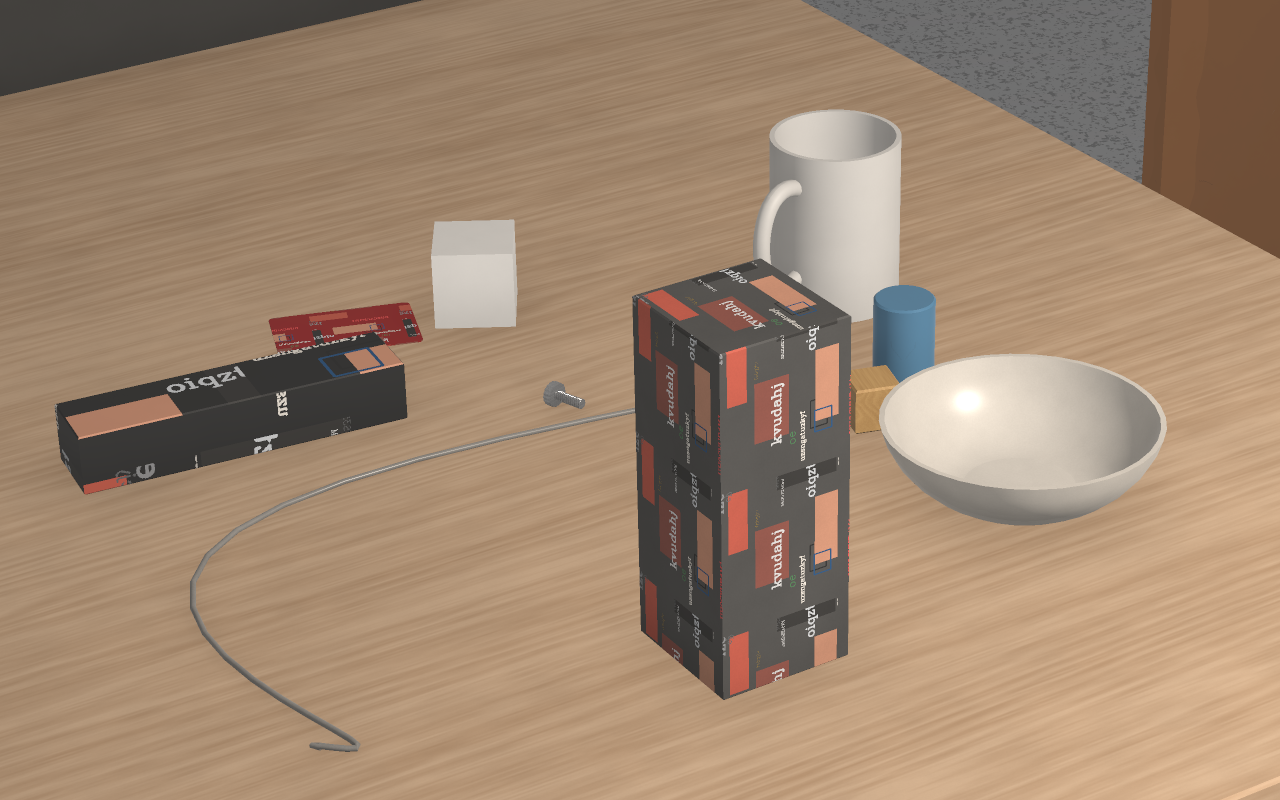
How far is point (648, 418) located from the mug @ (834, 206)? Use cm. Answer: 37
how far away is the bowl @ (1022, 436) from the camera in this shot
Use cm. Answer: 177
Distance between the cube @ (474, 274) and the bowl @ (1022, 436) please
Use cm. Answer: 35
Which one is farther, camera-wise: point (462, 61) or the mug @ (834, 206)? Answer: point (462, 61)
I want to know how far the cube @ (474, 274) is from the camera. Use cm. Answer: 190
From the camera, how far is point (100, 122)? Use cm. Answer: 221
